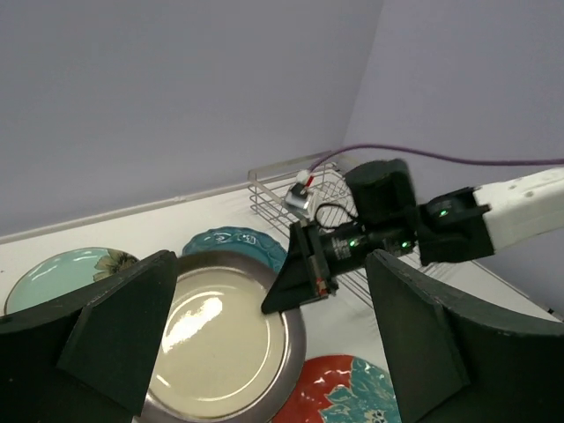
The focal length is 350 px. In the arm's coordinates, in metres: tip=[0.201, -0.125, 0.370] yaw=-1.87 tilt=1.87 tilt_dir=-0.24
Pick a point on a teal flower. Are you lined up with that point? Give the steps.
Teal flower: at (368, 401)
Going straight down, the gripper lands: below the image
Offset right in the image ≈ 0.184 m
Offset up in the image ≈ 0.137 m
Image right, in the arm's axes = (cos(yaw), sin(yaw)) = (cos(-1.87), sin(-1.87)) = (-0.295, -0.956)
Image up, in the arm's axes = (-sin(yaw), cos(yaw)) = (0.956, -0.295)
Move = offset right × image right + offset up × image up = 0.184 × (-0.295, -0.956) + 0.137 × (0.956, -0.295) = (0.077, -0.216) m
Goal = tip + move = (0.201, -0.125) + (0.077, -0.216) = (0.278, -0.341) m
Distance to move = √(0.077² + (-0.216)²) = 0.229 m
Lined up (within 0.02 m)? 0.229 ≥ 0.02, so no
